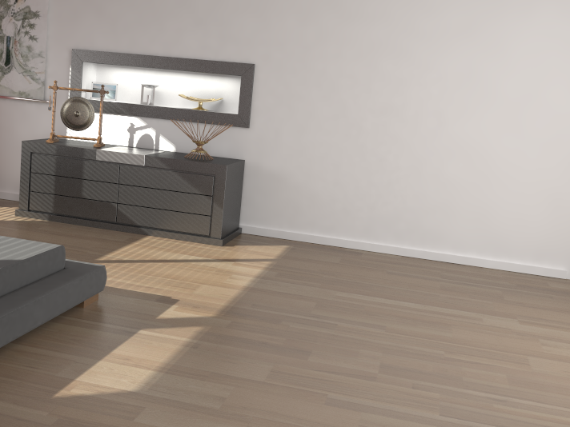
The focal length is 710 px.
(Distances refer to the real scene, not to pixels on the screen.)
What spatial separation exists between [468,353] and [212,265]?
1.82 meters

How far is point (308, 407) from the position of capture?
2.75 metres

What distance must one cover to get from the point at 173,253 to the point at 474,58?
261 centimetres

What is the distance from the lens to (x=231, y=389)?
284 centimetres

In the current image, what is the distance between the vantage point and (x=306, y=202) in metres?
5.67

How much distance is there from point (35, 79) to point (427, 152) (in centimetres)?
335

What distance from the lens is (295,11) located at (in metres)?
5.46

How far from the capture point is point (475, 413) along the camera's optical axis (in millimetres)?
2870

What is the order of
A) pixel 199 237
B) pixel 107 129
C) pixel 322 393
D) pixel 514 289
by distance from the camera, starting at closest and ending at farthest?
pixel 322 393 < pixel 514 289 < pixel 199 237 < pixel 107 129

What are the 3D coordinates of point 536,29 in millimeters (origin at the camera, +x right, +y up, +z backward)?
(1804, 1325, -5131)

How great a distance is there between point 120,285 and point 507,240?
2.94m

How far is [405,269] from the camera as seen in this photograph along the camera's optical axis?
5144 mm

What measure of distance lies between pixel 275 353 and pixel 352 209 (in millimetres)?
2492

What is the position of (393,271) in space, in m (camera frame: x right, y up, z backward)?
(0.76, -0.40, -5.04)

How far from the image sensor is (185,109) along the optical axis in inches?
227

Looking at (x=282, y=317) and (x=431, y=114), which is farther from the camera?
(x=431, y=114)

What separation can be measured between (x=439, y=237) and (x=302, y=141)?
1.29m

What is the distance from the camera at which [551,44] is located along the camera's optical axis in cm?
512

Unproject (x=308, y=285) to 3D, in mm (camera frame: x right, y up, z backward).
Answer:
(145, -449, -4448)

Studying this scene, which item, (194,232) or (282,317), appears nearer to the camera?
(282,317)

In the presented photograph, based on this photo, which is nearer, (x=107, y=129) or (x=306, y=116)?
(x=306, y=116)

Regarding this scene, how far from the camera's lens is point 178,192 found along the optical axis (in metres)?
5.29

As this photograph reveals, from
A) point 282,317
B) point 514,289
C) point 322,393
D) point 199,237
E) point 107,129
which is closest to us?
point 322,393
